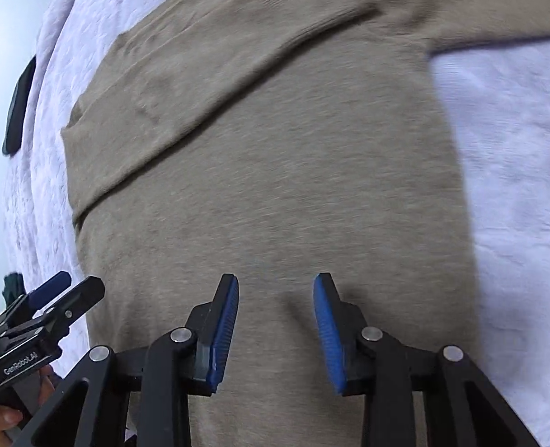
What depth does the camera see the sweater at (273, 184) at, in inches? 7.6
What distance separates point (387, 13) from the camera, in inches? 5.6
Along the camera's depth axis, how much farther is point (70, 360) than point (295, 371), in inches? 8.4
Measure how much further back point (136, 187) is relative to point (131, 379). (Unit: inches) 7.0
I want to know how far point (61, 324) is from the camera. (Unit: inches) 5.2
